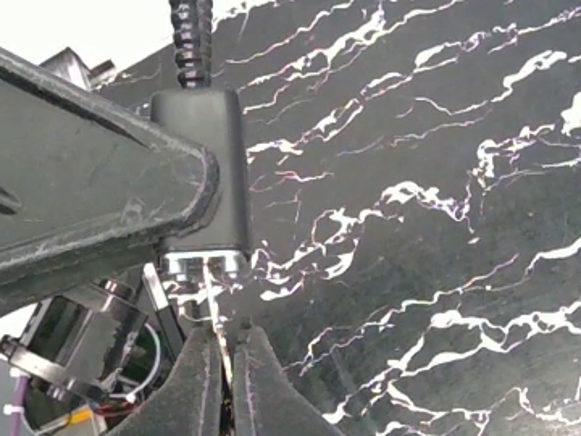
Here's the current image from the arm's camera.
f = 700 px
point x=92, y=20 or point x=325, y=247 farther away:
Point x=92, y=20.
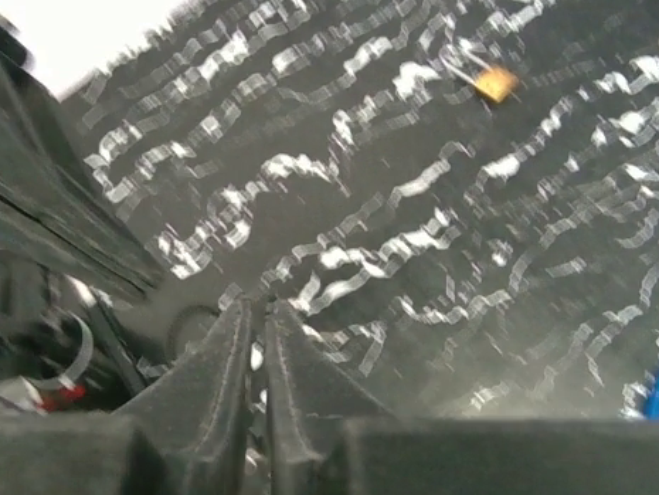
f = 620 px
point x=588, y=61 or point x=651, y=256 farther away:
Point x=588, y=61.
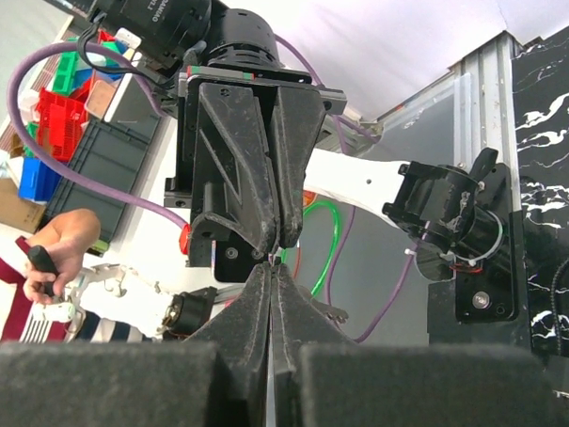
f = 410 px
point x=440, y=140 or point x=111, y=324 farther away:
Point x=111, y=324.
